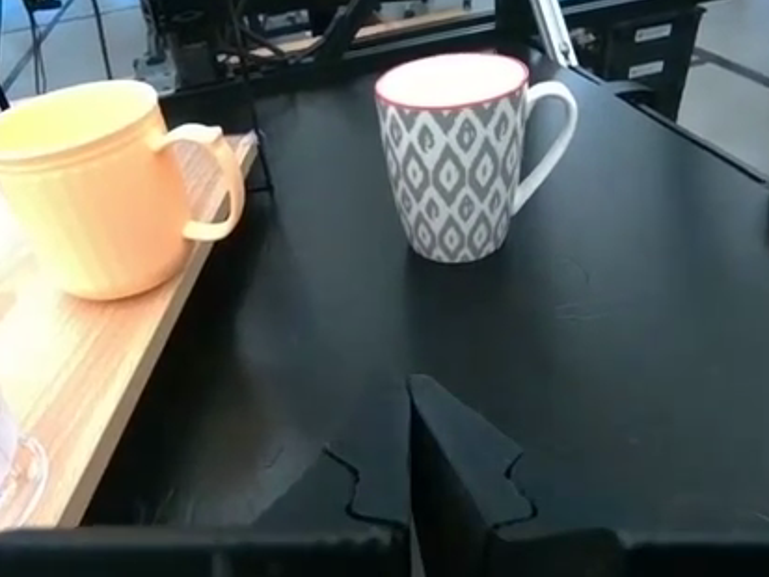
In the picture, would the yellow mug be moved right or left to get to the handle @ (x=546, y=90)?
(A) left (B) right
B

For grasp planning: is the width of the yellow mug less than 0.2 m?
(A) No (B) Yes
B

